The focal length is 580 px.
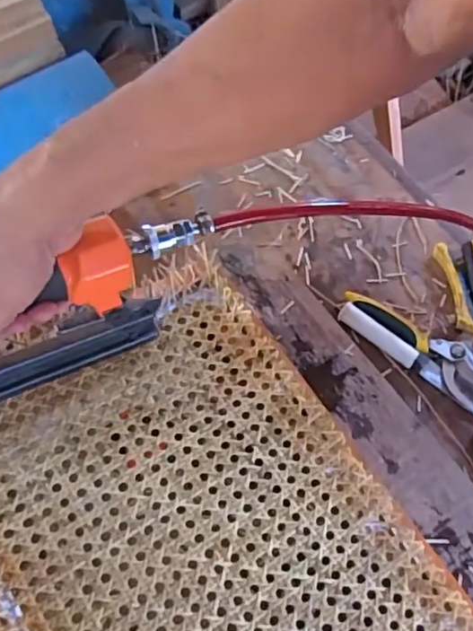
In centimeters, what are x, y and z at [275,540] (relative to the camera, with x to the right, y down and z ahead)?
(3.1, 17.6, 42.8)

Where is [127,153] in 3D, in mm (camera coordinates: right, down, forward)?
(-57, -86, 336)

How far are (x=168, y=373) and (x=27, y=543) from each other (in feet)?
0.551

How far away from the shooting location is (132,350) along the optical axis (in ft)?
1.655

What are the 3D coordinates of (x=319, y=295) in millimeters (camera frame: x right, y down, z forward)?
(98, -18, 658)

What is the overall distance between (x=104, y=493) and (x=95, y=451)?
3.5 centimetres

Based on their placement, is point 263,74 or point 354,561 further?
point 354,561

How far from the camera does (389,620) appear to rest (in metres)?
0.395

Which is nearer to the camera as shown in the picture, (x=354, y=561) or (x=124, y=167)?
(x=124, y=167)

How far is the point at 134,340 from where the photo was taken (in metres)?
0.497

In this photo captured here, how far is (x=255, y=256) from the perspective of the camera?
59.7cm

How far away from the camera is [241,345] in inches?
20.17

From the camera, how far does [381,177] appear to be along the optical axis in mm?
735

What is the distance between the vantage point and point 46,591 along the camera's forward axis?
0.407 metres

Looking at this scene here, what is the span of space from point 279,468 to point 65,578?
0.580 feet

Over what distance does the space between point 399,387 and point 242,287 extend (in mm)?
201

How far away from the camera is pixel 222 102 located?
32.2 cm

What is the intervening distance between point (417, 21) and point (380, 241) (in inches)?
15.91

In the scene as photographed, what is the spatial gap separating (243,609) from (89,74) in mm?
1764

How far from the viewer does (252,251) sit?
0.598 meters
